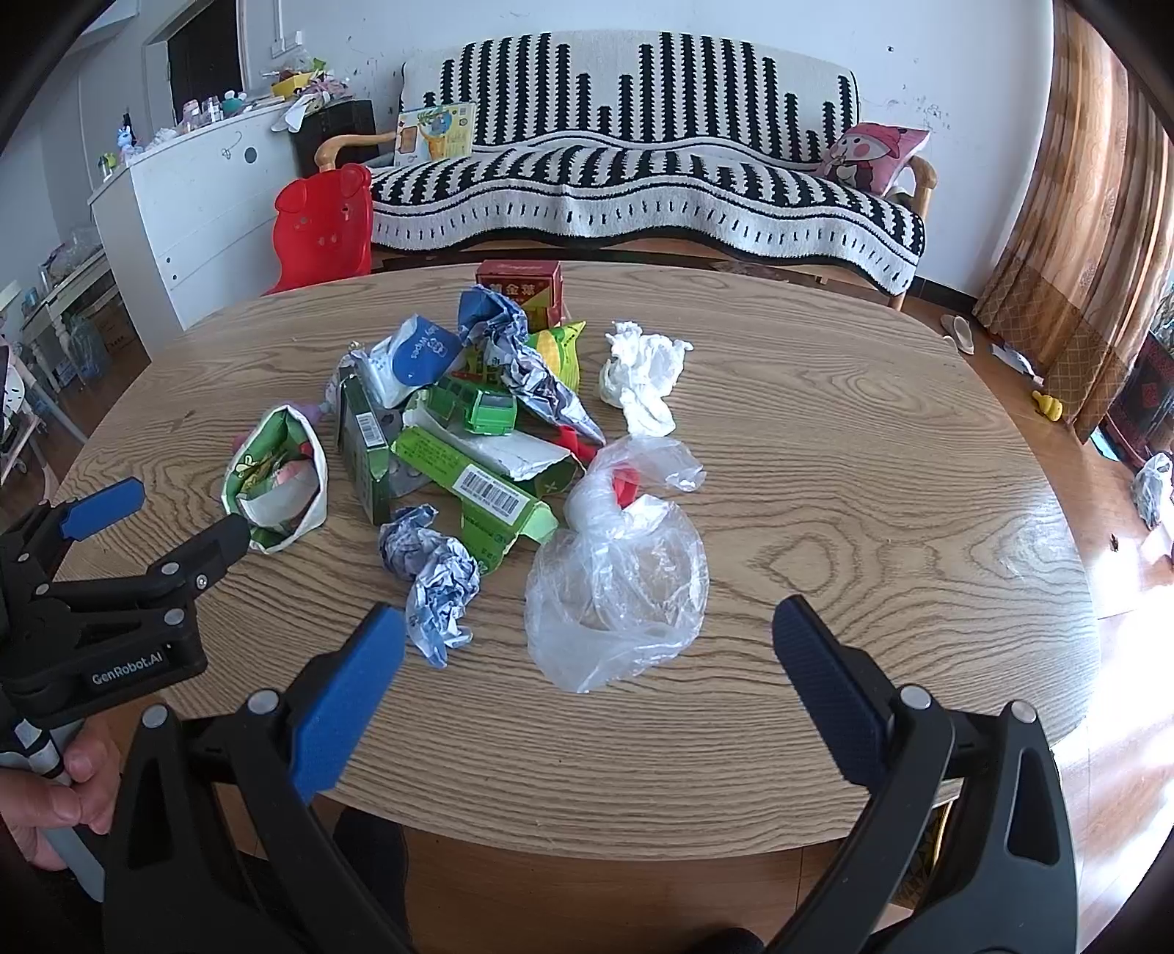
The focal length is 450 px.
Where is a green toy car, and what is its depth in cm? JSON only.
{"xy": [486, 409], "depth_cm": 24.1}
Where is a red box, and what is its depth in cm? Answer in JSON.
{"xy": [532, 282], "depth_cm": 27.6}
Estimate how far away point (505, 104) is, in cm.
106.9
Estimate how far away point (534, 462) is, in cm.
23.8
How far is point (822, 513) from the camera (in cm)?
24.7
